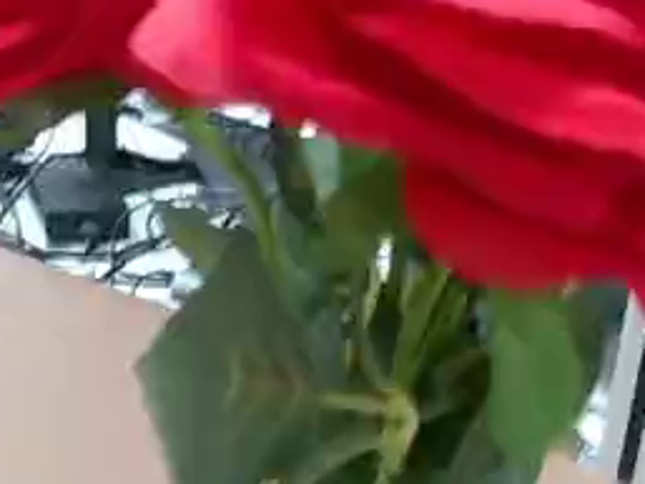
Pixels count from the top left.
Tell me if the point at x=420, y=394 is farther away than the point at x=244, y=43.

yes

Tell me if the point at x=508, y=191 is farther away than the point at x=302, y=209.

no

Tell me if the point at x=254, y=224 is farther away than the point at x=23, y=397.

no

Range to the point at x=76, y=387 (cm)?

69.2

